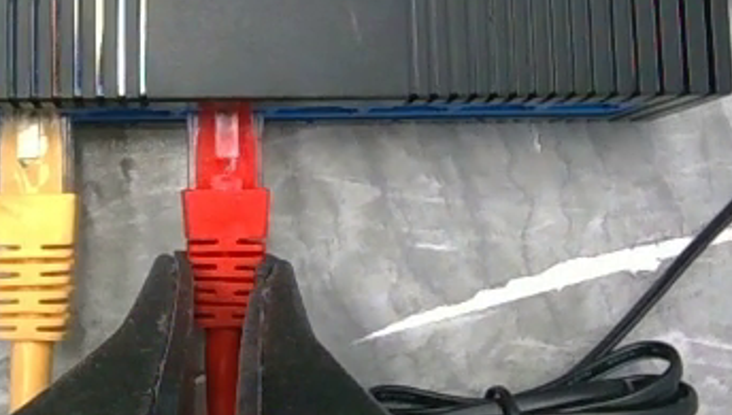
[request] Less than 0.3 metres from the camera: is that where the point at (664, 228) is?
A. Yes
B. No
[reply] A.
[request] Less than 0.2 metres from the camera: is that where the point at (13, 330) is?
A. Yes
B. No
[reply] A.
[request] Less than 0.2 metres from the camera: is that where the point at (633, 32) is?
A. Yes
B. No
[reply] A.
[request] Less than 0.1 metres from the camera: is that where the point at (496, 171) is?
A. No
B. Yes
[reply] A.
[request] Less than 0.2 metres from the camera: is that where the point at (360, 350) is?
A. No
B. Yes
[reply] B.
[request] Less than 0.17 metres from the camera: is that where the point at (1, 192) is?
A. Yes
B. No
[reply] A.
